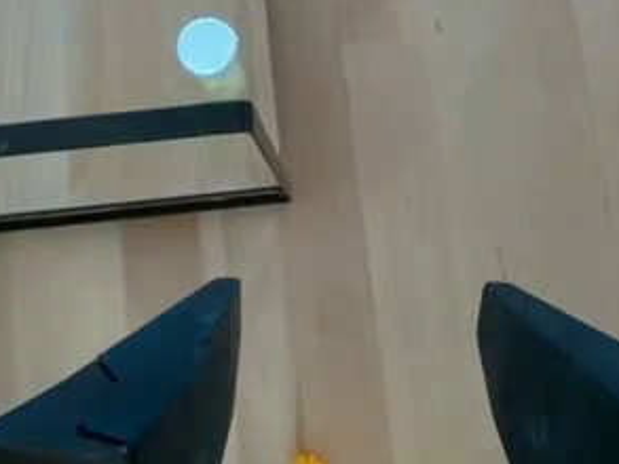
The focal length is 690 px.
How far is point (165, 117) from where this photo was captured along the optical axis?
22.5 centimetres

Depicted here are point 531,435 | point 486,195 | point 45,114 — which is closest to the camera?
point 531,435

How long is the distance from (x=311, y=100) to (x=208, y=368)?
34.4 centimetres

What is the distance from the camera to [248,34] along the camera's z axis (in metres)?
0.368

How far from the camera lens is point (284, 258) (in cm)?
40.2

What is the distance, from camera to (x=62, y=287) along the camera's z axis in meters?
0.403

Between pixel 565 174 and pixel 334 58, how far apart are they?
15.3 cm

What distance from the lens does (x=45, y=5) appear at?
1.224ft

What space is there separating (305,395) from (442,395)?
77mm

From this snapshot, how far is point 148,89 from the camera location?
1.202ft

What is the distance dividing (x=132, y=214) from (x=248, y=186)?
83 millimetres

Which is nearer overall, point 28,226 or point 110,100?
point 110,100

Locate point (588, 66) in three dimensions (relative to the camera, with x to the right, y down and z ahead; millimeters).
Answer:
(167, -99, 405)

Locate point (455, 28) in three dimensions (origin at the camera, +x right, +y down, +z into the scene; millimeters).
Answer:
(89, -125, 412)

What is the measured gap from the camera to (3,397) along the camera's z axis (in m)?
0.398

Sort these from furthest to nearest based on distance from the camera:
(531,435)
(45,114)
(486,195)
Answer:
1. (486,195)
2. (45,114)
3. (531,435)

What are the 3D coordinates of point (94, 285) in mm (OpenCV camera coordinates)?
(-127, 31, 403)

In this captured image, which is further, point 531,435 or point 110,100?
point 110,100

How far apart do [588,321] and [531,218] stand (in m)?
0.065

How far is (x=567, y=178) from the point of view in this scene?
15.71 inches

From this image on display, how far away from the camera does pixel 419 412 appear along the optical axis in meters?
0.387

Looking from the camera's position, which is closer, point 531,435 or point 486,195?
point 531,435

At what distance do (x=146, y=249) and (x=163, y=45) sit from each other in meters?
0.119
